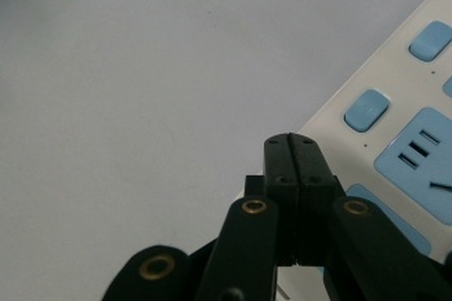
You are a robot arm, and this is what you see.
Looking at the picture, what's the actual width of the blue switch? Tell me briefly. I'd estimate 1.2 centimetres.
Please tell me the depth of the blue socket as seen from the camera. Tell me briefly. The camera is 11.0 centimetres from the blue socket.
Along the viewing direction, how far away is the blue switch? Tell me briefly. Its depth is about 12.1 centimetres.
